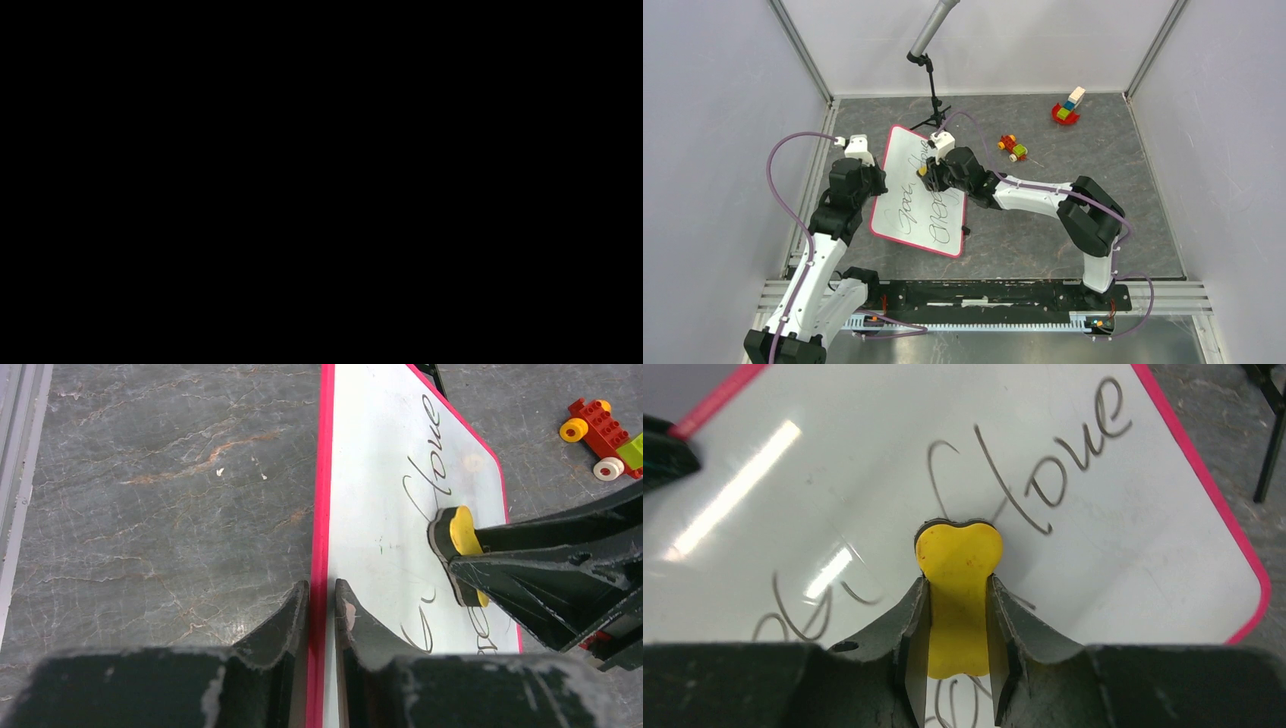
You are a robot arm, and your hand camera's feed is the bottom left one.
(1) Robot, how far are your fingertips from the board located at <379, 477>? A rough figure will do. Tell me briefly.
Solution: It's 78 millimetres.
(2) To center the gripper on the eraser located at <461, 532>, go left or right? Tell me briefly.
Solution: Right, no doubt.
